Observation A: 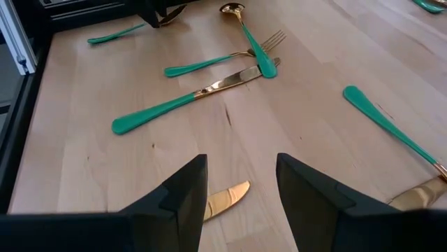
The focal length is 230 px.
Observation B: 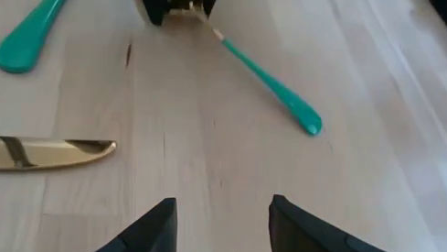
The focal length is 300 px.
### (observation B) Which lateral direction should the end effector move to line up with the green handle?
Left.

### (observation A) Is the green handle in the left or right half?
Right.

